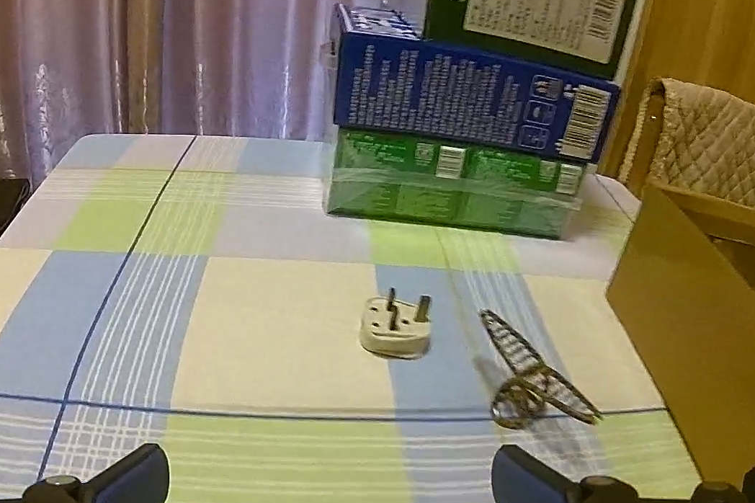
breadth of the white plug adapter = 5.1 cm
the white plug adapter depth value = 38.1 cm
